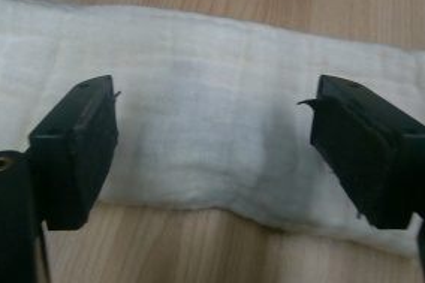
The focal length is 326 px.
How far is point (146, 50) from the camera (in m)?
0.120
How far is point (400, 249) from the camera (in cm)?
11.1
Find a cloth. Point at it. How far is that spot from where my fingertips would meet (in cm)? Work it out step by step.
Where the fingertips would meet: pixel (220, 109), depth ≈ 11.2 cm
Cloth: pixel (196, 104), depth ≈ 12.1 cm
Forward = object depth - fingertip depth = 12.1 - 11.2 = 0.9 cm
Right of the fingertips ≈ -0.8 cm
Down from the fingertips ≈ -0.2 cm
Distance = sqrt(forward^2 + right^2 + down^2) = sqrt(0.9^2 + (-0.8)^2 + (-0.2)^2) = 1.2 cm
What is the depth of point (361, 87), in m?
0.093
